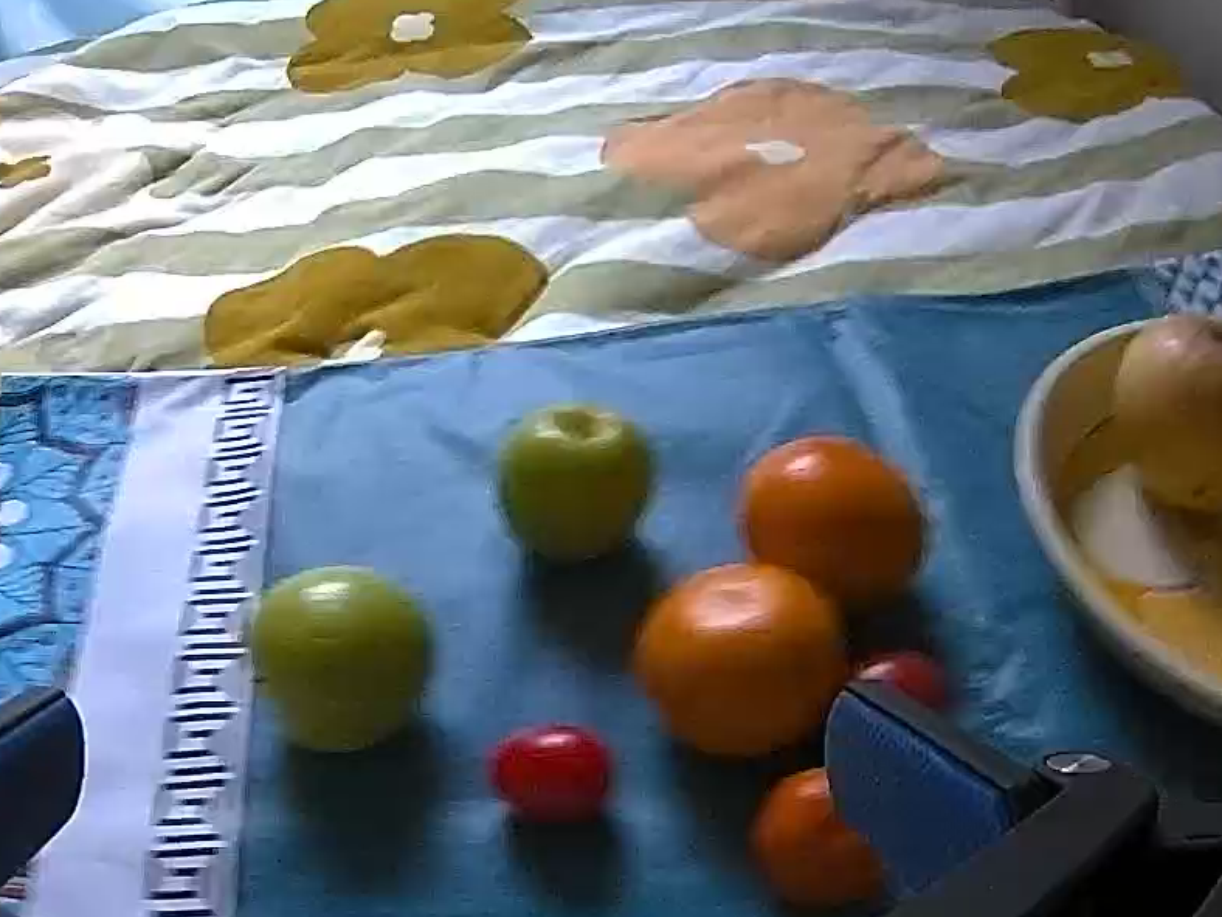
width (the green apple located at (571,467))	4.9 centimetres
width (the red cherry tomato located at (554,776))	3.3 centimetres
